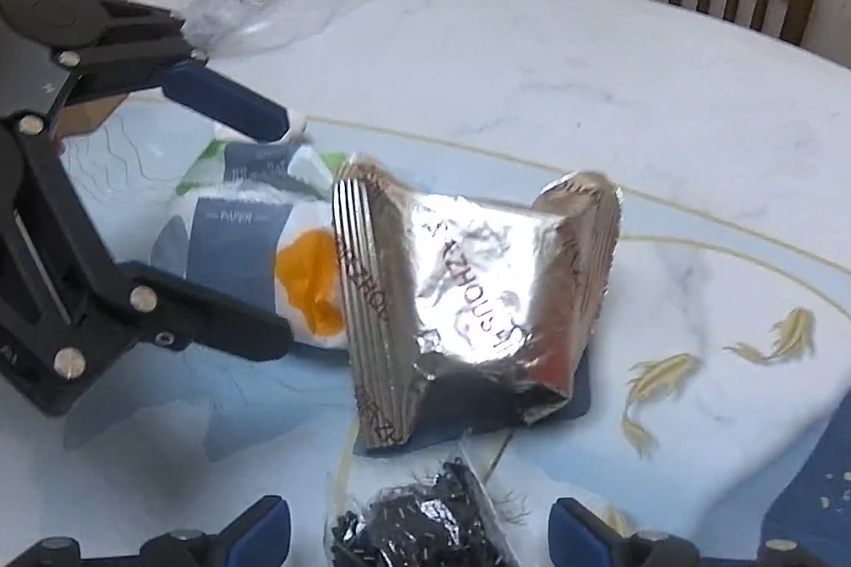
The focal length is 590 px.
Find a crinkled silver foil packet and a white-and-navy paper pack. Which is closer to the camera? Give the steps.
Crinkled silver foil packet: at (483, 296), depth ≈ 17.2 cm
White-and-navy paper pack: at (245, 233), depth ≈ 20.2 cm
Comparison: 17.2 < 20.2
Closer to the camera: crinkled silver foil packet
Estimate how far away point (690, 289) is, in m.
0.23
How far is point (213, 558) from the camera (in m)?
0.10
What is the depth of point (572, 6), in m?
0.41
